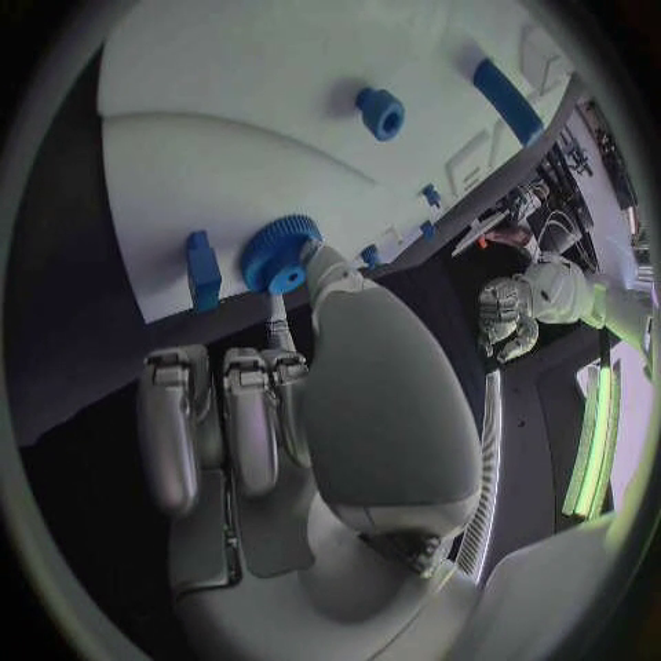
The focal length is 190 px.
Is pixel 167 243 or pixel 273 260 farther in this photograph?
pixel 273 260

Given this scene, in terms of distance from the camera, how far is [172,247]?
0.225 feet

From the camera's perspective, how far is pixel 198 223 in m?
0.070

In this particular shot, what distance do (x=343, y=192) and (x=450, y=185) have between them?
16.8cm

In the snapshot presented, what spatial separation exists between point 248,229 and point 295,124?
0.059 m

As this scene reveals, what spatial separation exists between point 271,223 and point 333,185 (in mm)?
42

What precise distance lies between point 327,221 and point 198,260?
0.094m

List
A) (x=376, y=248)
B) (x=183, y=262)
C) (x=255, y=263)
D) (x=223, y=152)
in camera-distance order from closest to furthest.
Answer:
(x=223, y=152) → (x=183, y=262) → (x=255, y=263) → (x=376, y=248)

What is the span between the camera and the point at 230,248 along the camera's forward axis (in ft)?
0.323

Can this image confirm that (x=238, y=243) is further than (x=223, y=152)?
Yes

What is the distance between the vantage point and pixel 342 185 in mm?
103

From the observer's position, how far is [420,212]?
0.208 meters

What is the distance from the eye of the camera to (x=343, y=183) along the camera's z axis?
0.338ft

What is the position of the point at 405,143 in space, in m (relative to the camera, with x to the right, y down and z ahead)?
(0.050, -0.094, 0.087)

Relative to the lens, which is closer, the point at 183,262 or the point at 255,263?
the point at 183,262

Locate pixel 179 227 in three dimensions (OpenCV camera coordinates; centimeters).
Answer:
(-6.6, -3.8, 6.4)

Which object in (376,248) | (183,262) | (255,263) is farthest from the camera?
(376,248)

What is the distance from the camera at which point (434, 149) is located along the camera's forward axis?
0.339 ft

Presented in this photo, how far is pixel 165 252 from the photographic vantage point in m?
0.068

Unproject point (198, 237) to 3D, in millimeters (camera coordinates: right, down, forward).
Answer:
(-60, -36, 72)

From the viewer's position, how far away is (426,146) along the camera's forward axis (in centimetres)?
9.7

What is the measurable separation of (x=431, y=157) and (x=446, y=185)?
0.270 feet

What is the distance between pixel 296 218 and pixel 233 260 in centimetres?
4.6
